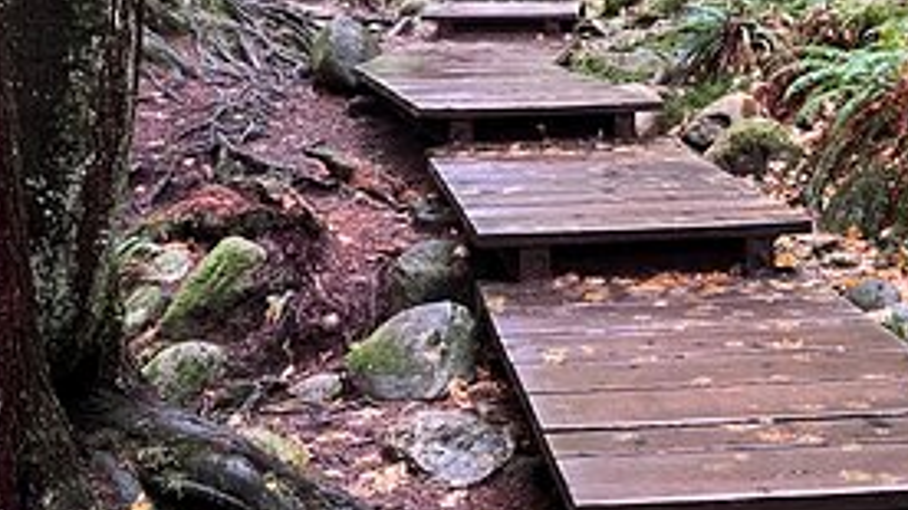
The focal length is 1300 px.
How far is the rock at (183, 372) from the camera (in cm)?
502.7
